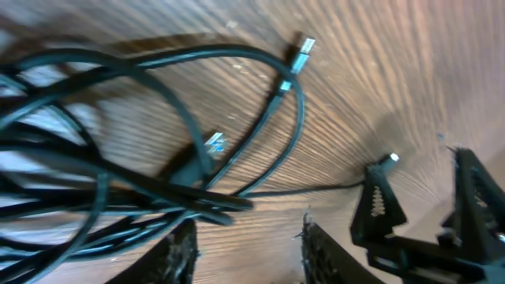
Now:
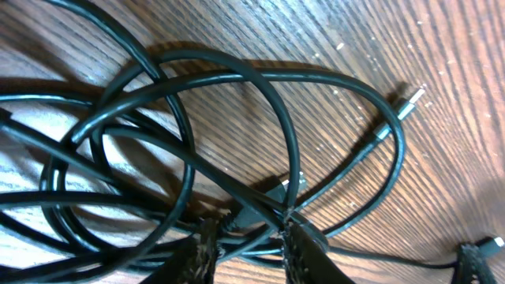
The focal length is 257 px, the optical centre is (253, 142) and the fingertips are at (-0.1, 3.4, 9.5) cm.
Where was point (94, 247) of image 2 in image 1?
[25, 252]
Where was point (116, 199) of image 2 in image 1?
[34, 207]
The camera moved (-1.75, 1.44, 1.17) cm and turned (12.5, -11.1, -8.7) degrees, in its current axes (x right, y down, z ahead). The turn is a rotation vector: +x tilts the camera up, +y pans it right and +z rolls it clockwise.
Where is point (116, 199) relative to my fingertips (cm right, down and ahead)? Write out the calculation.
In image 1: (34, 207)
Lens distortion: small
Corrected for the turn = (34, 207) rotated by (-12.5, 11.1, 8.7) degrees = (88, 228)
Disparity in y = 228 - 199 = 29 px
Pixels from centre = 228 - 142 = 86 px
Depth = (focal length · move down - pixels from centre · move ahead) / disparity = (257 · 1.44 - 86 · 1.17) / 29 = (370.08 - 100.62) / 29 = 269.46 / 29 = 9.3 cm
Right of the camera = (x - centre x) · depth / focal length = (116 - 253) · 9.3 / 257 = -5.0 cm
Down from the camera = (y - centre y) · depth / focal length = (199 - 142) · 9.3 / 257 = 2.1 cm
From the fingertips = (right, down, depth) - fingertips = (-5.0, 2.1, 9.3) - (-0.1, 3.4, 9.5) = (-4.9, -1.3, -0.2) cm
Is that point where the fingertips would close? maybe
